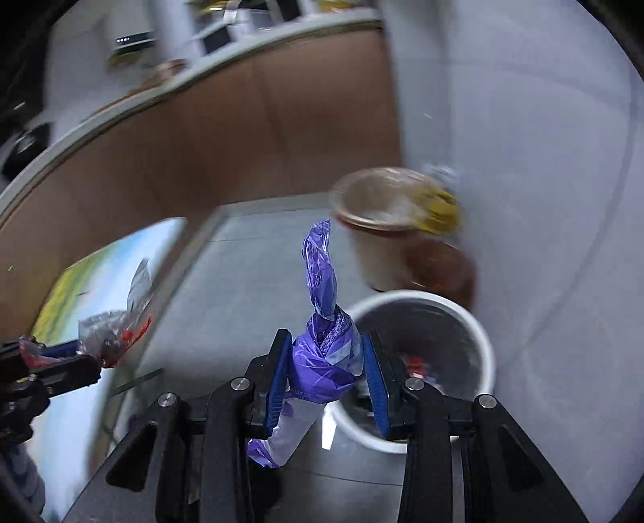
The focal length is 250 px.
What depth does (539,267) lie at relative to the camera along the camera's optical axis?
0.665ft

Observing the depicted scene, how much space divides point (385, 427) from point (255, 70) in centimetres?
99.7

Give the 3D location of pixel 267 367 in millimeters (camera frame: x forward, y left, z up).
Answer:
(87, 23, -35)

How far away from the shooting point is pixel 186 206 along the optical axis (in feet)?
3.121

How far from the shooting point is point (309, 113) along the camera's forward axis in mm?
747

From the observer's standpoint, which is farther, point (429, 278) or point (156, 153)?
point (156, 153)

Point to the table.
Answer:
[100, 265]

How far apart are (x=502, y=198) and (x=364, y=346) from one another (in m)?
0.346

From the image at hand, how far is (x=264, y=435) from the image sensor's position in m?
0.062

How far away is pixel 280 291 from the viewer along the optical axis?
31.62 inches

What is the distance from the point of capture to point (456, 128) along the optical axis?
0.489m

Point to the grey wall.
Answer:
(523, 120)

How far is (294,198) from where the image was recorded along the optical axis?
105.7cm

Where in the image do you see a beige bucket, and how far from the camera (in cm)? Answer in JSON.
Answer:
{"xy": [382, 241], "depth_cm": 53.5}

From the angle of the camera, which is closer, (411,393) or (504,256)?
(411,393)

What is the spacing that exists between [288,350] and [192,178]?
1154 millimetres

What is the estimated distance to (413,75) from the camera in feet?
1.492

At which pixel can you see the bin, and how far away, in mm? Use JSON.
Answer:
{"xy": [481, 341], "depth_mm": 294}

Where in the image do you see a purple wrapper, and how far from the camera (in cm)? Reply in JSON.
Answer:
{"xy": [323, 317], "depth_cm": 10.6}

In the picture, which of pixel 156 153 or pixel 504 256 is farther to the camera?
pixel 156 153

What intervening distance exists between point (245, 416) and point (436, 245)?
1.668ft

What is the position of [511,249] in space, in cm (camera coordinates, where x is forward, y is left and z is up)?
(28.0, -26.1, 3.5)
